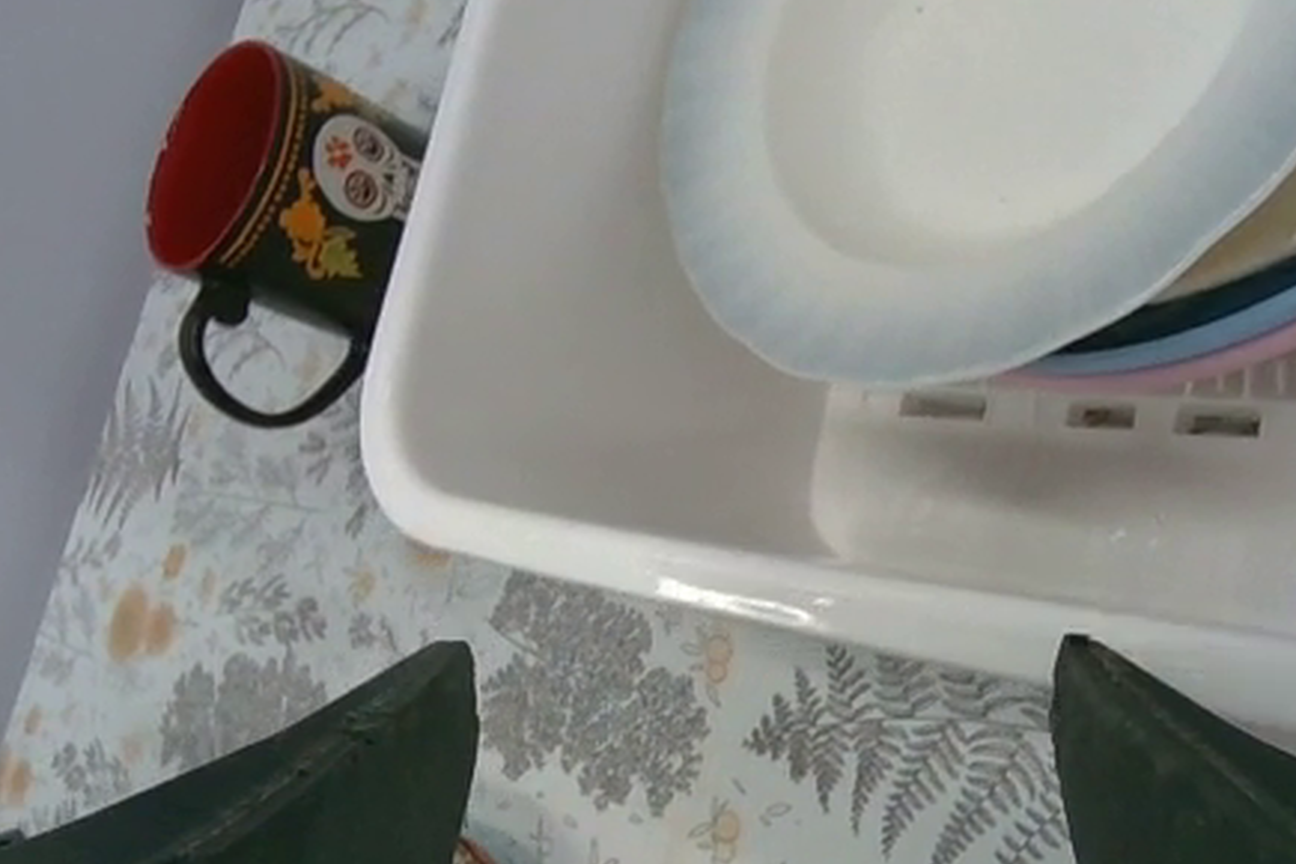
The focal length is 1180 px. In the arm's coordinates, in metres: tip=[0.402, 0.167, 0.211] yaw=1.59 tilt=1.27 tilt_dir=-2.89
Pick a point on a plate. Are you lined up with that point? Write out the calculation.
Plate: at (1008, 43)
Going straight down, the gripper lands at: (1224, 787)
Offset right in the image ≈ 0.002 m
Offset up in the image ≈ 0.156 m
Image right, in the arm's axes = (cos(yaw), sin(yaw)) = (cos(1.59), sin(1.59)) = (-0.019, 1.000)
Image up, in the arm's axes = (-sin(yaw), cos(yaw)) = (-1.000, -0.019)
Move = offset right * image right + offset up * image up = 0.002 * (-0.019, 1.000) + 0.156 * (-1.000, -0.019) = (-0.156, -0.001) m
Goal = tip + move = (0.402, 0.167) + (-0.156, -0.001) = (0.246, 0.166) m
Length of the move = sqrt((-0.156)^2 + (-0.001)^2) = 0.156 m
Lined up (within 0.02 m)? 0.156 >= 0.02, so no
